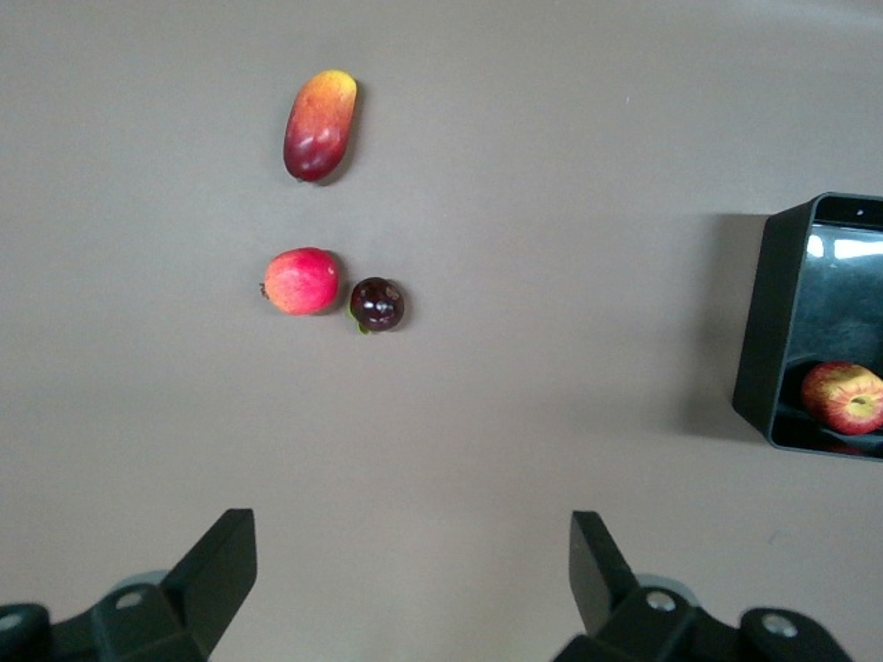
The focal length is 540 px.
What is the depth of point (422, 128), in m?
0.599
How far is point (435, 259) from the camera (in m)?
0.616
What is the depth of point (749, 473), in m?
0.614
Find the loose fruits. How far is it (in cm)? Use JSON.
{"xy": [301, 282], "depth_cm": 56.6}
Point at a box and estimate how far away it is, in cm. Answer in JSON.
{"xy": [773, 333], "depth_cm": 52.6}
